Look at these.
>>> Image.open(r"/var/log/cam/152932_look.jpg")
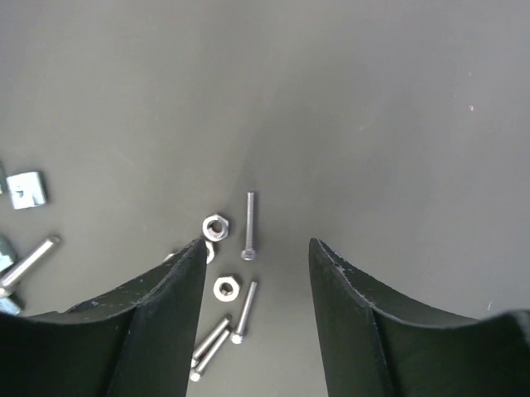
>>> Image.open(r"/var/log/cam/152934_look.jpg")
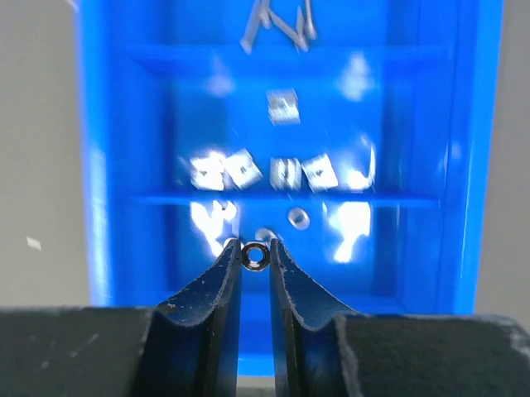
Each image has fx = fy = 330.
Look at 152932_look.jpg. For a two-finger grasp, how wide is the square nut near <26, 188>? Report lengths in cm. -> 2.0
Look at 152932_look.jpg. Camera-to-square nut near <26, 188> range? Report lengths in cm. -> 18.0
